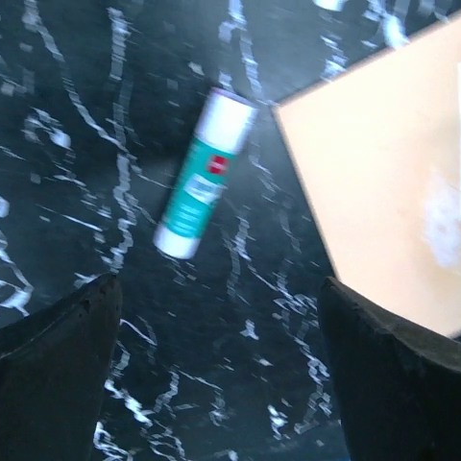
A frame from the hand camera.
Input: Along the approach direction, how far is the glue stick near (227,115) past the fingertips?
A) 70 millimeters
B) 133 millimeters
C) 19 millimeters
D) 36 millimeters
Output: A)
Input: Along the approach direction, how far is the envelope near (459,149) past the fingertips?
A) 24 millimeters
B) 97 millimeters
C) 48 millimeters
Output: B)
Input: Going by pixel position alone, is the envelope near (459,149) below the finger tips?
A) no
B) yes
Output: A)
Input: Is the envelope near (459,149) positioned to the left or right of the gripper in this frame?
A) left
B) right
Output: B)
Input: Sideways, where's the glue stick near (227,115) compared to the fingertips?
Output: 4 millimeters to the right
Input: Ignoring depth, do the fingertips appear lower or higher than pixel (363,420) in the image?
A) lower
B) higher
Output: B)
